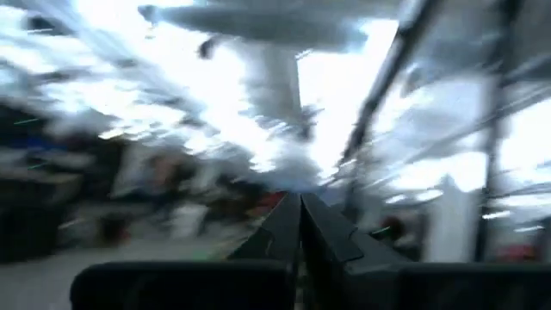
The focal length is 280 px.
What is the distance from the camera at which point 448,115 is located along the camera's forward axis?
2.67 meters

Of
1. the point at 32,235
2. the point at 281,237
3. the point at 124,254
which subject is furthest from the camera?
the point at 124,254

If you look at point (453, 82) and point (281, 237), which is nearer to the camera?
point (281, 237)

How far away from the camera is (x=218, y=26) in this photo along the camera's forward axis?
238.8 centimetres

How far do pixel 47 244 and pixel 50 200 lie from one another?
489 millimetres

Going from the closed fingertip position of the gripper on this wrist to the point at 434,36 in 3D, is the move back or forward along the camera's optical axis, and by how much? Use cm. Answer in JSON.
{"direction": "forward", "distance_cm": 195.4}

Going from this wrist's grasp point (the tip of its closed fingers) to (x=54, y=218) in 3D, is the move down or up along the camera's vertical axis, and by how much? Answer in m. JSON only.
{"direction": "down", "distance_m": 0.668}

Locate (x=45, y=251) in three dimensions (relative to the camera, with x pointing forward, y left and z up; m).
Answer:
(2.968, 2.499, -1.018)

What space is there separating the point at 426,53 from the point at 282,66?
121.7 centimetres

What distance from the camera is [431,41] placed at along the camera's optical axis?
210.2cm

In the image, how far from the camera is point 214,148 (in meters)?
4.27

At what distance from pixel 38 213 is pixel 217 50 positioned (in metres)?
2.62

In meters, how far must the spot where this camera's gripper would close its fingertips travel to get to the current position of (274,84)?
2.89

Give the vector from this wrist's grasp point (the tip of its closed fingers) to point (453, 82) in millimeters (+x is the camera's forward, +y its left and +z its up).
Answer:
(2271, -1505, 666)

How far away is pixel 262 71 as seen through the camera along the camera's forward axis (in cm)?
275.3

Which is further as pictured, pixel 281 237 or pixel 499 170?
pixel 499 170

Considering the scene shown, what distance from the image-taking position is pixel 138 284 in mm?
35

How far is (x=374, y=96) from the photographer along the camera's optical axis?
8.793ft

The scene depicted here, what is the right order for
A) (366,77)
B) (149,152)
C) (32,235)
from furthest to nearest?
(149,152) > (32,235) > (366,77)

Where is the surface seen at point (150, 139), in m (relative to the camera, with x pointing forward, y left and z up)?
(4.072, 1.862, 0.255)

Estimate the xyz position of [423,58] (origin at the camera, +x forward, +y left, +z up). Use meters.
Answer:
(2.242, -1.182, 0.797)

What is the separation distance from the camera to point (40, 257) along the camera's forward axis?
2947mm

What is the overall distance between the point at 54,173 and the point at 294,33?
3.19 metres

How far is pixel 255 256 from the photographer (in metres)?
0.06

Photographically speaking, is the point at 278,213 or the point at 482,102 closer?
the point at 278,213

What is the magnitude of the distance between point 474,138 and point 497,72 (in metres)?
0.78

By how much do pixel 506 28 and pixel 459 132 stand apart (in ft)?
3.54
